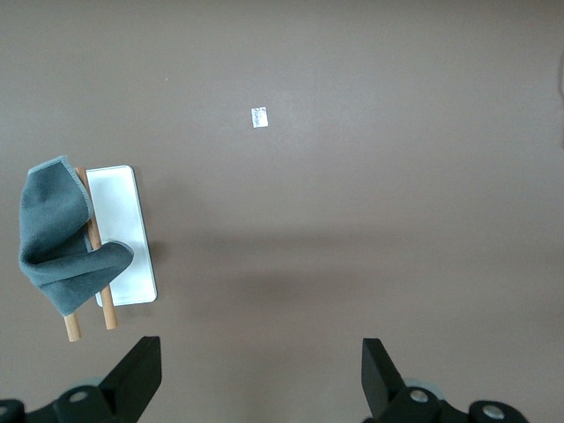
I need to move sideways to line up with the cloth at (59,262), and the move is 27 cm left.
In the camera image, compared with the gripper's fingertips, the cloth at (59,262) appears higher.
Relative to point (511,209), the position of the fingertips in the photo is lower.
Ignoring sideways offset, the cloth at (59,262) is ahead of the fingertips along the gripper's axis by 25 cm.
